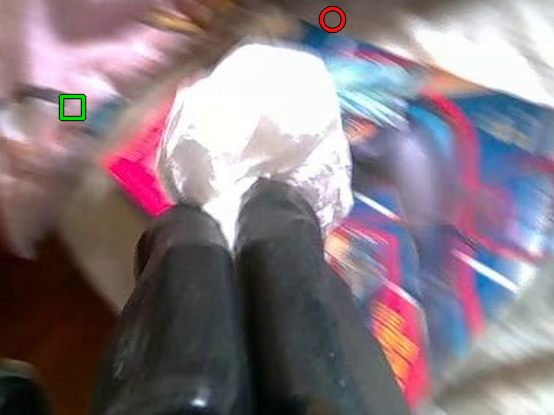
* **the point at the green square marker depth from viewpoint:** 31.7 cm
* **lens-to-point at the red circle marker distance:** 29.4 cm
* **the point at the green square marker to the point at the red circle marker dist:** 16.5 cm
